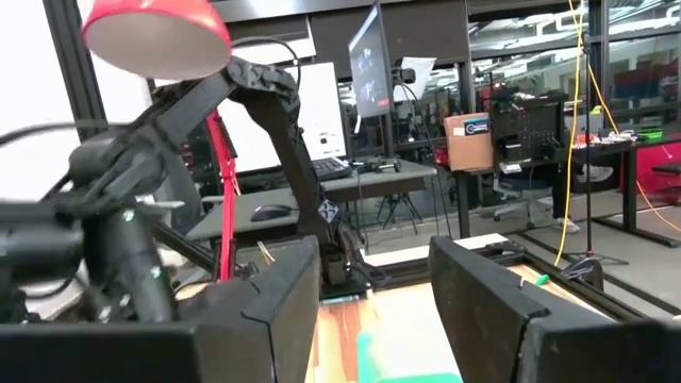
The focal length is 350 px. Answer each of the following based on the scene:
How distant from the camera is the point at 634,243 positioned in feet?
8.315

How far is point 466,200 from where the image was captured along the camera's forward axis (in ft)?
8.491

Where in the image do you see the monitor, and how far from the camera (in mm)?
(366, 62), 1205 mm

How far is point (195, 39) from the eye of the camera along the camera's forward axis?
331mm

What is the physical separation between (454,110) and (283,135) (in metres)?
3.370

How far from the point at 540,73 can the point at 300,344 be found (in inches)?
168.27

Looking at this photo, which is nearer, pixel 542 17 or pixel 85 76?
pixel 85 76

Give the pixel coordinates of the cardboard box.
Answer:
[469,143]

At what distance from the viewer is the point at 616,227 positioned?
2.839m

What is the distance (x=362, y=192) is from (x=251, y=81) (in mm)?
623

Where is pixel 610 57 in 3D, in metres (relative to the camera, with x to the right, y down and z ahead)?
(2.798, -1.420, 3.641)

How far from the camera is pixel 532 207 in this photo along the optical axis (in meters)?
3.337

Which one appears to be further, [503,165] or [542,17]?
[542,17]

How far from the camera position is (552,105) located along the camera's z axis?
2142 mm

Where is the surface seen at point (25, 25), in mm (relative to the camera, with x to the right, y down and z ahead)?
(-478, -246, 507)

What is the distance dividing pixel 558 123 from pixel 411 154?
148.4 cm

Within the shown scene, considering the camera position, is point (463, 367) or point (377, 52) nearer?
point (463, 367)

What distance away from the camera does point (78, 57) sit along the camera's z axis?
0.536 meters

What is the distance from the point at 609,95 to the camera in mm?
3700
